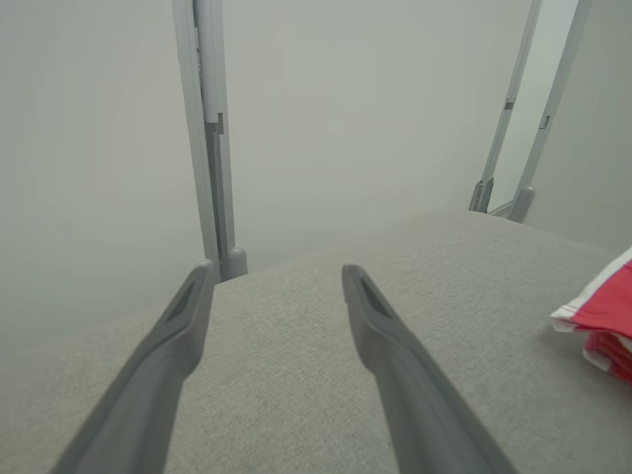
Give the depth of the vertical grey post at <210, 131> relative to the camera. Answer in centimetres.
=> Approximately 55.1cm
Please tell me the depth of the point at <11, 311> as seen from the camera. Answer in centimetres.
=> Approximately 42.9cm
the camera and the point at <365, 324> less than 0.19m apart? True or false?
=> True
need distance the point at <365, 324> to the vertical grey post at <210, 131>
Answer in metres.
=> Approximately 0.545m
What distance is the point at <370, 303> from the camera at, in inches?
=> Approximately 3.6in
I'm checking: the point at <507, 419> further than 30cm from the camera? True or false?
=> False
